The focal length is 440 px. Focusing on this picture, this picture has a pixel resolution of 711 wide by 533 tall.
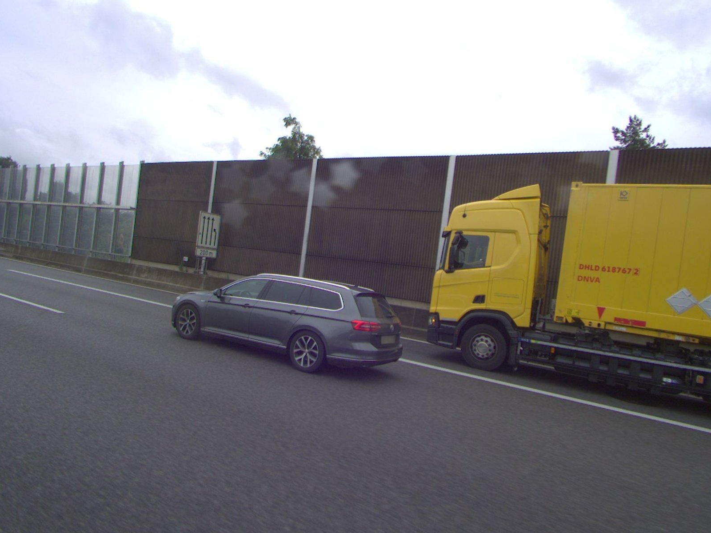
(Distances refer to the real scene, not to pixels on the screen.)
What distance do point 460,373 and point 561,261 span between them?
2994 mm

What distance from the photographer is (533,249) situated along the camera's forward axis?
30.6ft

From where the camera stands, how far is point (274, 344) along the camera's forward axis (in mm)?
7222

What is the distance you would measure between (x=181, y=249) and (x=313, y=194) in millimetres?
8388

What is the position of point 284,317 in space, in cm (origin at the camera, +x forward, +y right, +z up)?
(711, -117, -80)

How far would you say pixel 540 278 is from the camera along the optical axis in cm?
917

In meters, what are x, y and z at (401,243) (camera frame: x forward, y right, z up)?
(16.72, 1.76, 0.85)

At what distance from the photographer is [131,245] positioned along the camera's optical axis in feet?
80.5

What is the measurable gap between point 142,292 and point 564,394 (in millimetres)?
14751

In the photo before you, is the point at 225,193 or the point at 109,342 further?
the point at 225,193

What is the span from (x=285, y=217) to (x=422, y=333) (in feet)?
45.9

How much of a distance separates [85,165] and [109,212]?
4084 millimetres

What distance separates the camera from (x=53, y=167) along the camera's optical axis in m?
29.6

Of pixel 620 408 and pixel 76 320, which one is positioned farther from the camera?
pixel 76 320

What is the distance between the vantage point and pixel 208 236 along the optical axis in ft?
67.5

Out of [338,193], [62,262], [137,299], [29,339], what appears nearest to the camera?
[29,339]

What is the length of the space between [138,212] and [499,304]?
850 inches

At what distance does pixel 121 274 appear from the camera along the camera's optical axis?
22208 millimetres

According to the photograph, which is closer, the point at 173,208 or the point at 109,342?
the point at 109,342

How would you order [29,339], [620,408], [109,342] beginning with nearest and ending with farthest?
1. [29,339]
2. [109,342]
3. [620,408]

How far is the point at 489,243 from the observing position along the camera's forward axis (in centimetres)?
976

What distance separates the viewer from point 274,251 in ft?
64.2

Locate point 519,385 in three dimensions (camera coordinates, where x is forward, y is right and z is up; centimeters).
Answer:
(836, 311, -217)
